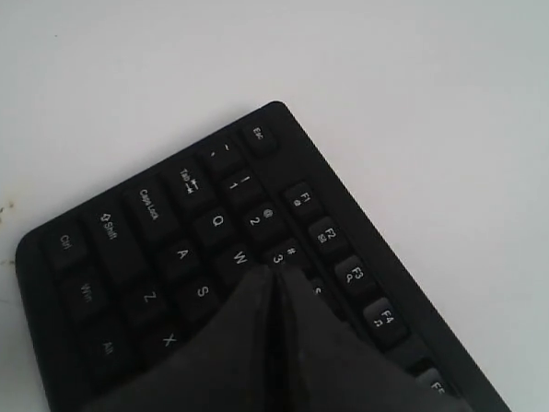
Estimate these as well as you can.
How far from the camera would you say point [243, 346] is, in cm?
About 7.6 cm.
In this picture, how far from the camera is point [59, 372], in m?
About 0.177 m.
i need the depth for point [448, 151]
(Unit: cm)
About 22.7 cm.
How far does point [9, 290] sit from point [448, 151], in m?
About 0.217 m.
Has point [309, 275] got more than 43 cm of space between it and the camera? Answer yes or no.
No.
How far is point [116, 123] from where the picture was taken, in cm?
About 23.8 cm.
